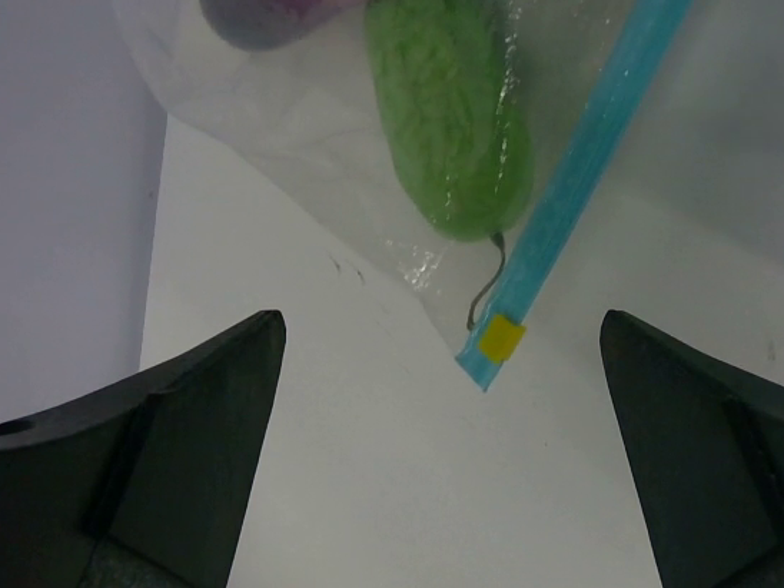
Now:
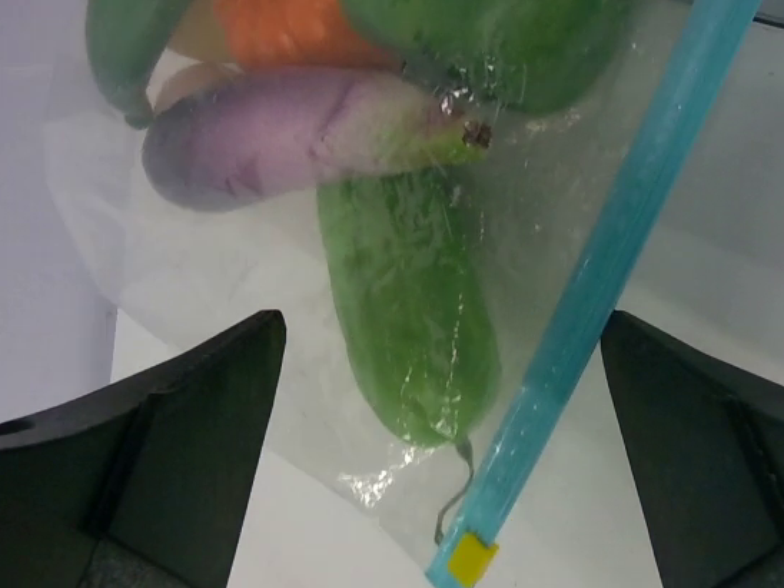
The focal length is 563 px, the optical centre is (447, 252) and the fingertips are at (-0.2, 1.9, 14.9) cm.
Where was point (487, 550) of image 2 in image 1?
[516, 327]
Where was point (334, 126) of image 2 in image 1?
out of view
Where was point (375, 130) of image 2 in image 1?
out of view
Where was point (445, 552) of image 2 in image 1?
[476, 336]
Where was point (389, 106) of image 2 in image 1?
out of view
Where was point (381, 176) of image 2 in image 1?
out of view
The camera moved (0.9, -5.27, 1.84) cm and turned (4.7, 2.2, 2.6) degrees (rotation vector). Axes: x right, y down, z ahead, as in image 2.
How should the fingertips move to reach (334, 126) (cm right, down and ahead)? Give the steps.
Same point in image 1: out of view, so can't triangulate
Depth by eye ~ 14.9 cm
Right of the camera = (x - centre x) * depth / focal length = (334 - 447) * 14.9 / 563 = -3.0 cm
Down from the camera = (y - centre y) * depth / focal length = (126 - 252) * 14.9 / 563 = -3.3 cm
From the fingertips = (right, down, depth) - fingertips = (-3.0, -3.3, 14.9) - (-0.2, 1.9, 14.9) = (-2.8, -5.2, 0.0) cm
Is that point where the fingertips would close? no
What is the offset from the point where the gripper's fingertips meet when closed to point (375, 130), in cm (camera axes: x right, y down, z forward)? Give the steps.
Same point in image 1: out of view, so can't triangulate
Depth by eye ~ 14.7 cm
Right of the camera = (x - centre x) * depth / focal length = (375 - 447) * 14.7 / 563 = -1.9 cm
Down from the camera = (y - centre y) * depth / focal length = (130 - 252) * 14.7 / 563 = -3.2 cm
From the fingertips = (right, down, depth) - fingertips = (-1.9, -3.2, 14.7) - (-0.2, 1.9, 14.9) = (-1.7, -5.1, -0.2) cm
Is that point where the fingertips would close? no
